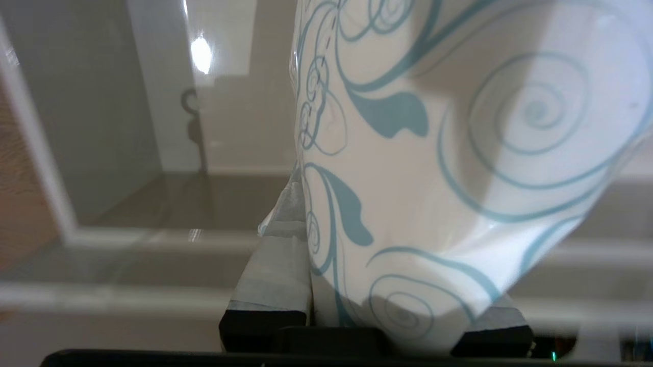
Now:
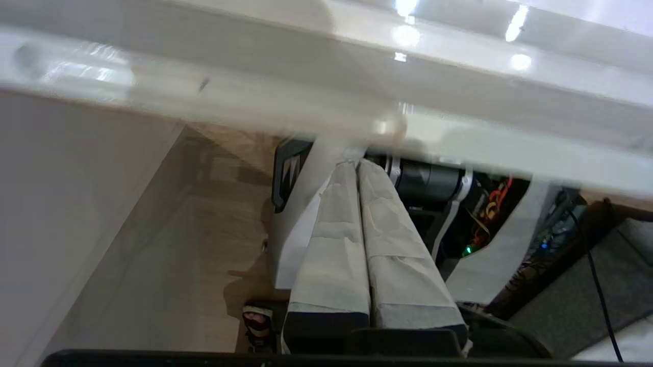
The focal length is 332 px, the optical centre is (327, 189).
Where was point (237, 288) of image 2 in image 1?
out of view
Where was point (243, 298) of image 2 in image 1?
out of view
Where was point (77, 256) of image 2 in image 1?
out of view
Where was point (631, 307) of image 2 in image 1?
out of view
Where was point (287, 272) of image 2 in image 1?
out of view
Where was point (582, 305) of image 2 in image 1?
out of view
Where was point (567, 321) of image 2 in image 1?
out of view
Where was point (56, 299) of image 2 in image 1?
out of view
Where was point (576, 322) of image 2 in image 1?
out of view
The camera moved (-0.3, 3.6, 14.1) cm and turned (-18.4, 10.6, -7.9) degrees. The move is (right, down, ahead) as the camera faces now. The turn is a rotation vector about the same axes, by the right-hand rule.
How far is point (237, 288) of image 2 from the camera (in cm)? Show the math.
In image 1: out of view, so can't triangulate
Estimated depth ~ 115.3 cm
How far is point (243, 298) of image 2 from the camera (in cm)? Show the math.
In image 1: out of view, so can't triangulate
Estimated depth ~ 116.6 cm
